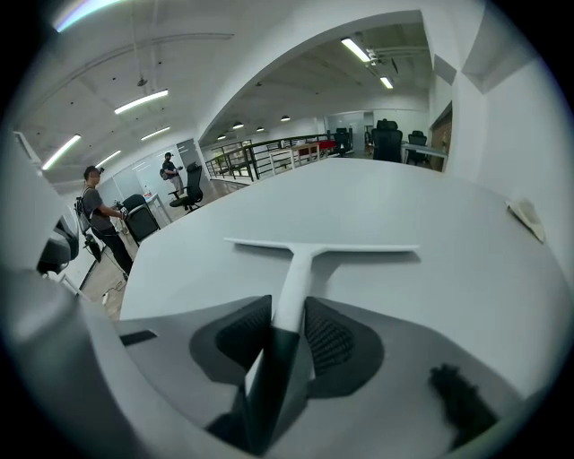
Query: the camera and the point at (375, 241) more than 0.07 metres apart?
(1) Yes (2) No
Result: (1)
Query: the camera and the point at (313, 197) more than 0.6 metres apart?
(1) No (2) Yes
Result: (1)
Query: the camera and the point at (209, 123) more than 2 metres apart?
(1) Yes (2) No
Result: (1)
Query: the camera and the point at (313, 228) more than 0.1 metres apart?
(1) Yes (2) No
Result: (1)
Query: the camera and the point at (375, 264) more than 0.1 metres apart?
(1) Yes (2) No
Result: (1)
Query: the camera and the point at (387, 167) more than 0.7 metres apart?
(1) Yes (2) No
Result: (2)
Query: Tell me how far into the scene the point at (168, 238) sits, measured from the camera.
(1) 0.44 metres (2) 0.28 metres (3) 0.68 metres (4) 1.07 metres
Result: (2)
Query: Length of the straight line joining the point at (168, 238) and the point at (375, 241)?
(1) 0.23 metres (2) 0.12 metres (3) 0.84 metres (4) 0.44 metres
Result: (4)
